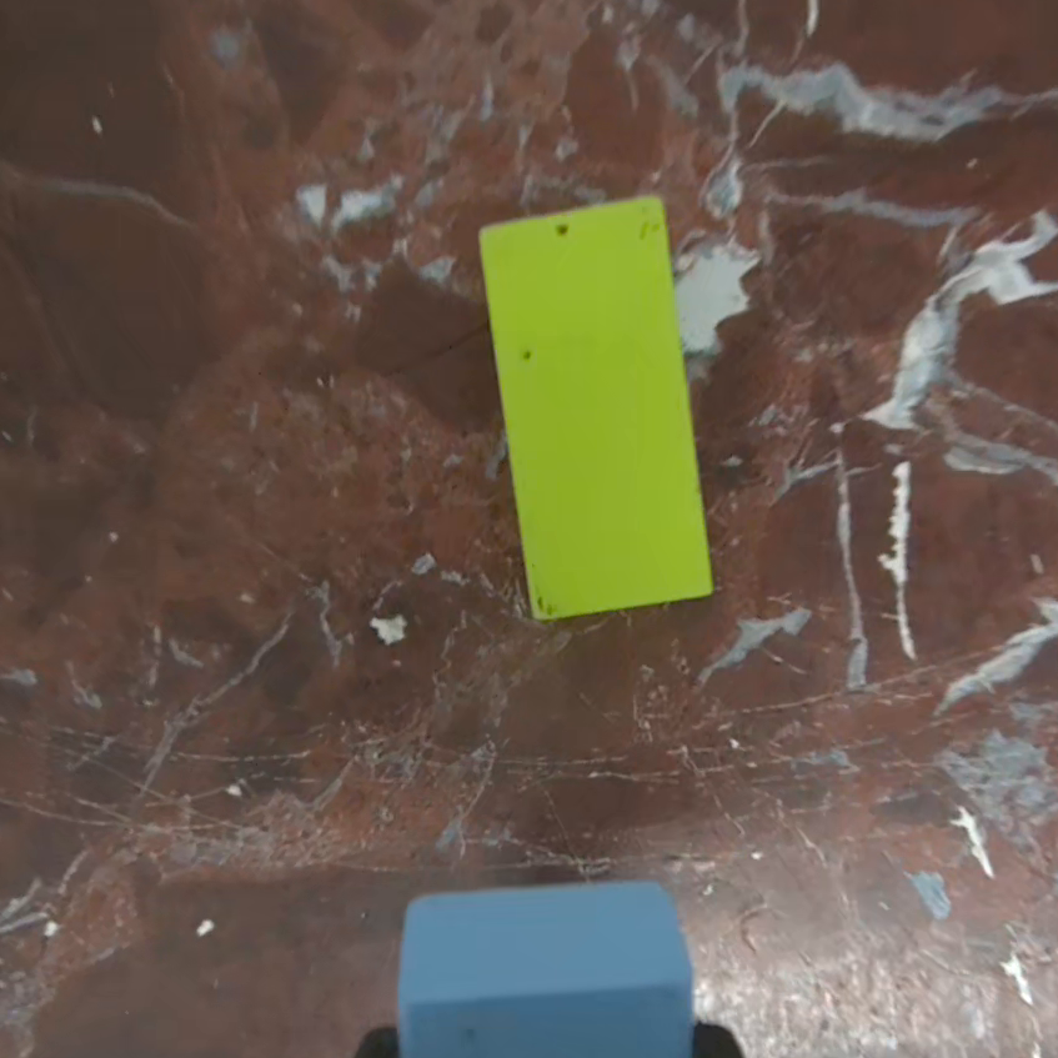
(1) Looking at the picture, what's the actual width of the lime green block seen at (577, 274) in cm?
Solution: about 2.9 centimeters
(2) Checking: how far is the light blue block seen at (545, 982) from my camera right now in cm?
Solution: about 8.0 centimeters
